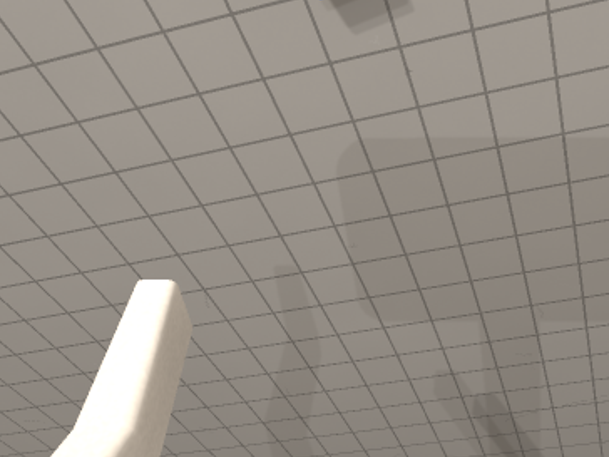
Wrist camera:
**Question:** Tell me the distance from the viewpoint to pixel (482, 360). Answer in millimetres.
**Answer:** 218 millimetres

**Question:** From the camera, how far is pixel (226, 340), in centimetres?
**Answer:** 22.5 centimetres

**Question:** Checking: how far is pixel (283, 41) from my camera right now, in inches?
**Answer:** 5.7 inches

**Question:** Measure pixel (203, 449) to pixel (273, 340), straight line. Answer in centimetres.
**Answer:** 8.5 centimetres

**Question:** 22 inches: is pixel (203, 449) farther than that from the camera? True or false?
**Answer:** false

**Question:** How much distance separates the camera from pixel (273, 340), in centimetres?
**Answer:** 22.2 centimetres

